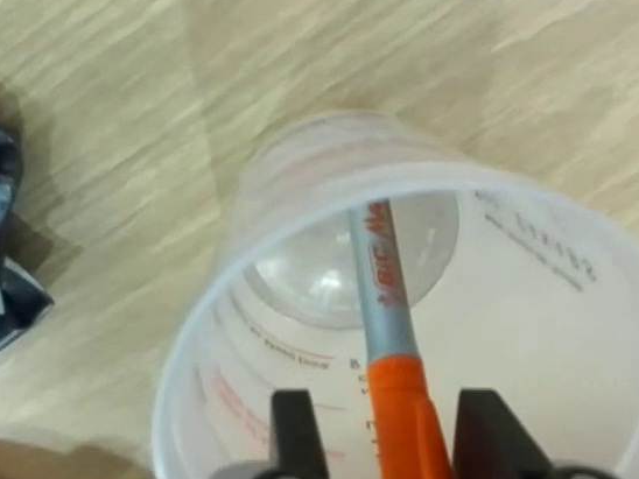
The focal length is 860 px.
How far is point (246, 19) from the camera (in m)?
0.216
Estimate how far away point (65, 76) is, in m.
0.222
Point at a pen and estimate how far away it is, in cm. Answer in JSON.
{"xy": [413, 466], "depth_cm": 17.2}
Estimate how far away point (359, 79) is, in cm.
22.4
